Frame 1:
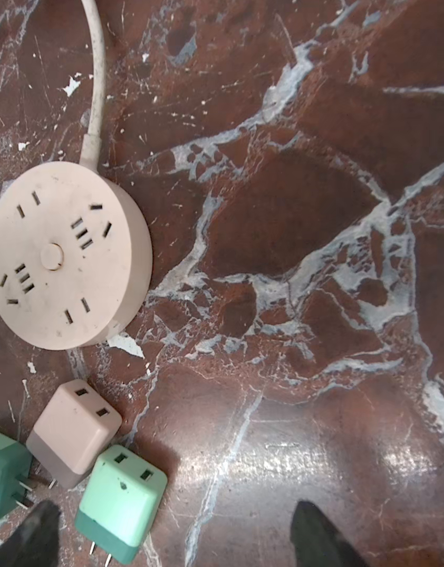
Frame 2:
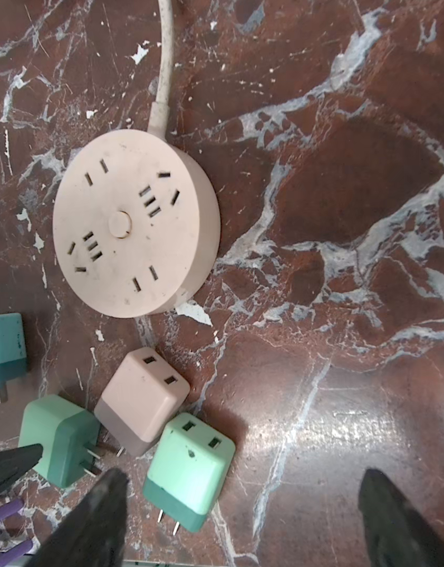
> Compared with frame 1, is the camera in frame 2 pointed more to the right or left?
Left
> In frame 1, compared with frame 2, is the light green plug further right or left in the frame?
Left
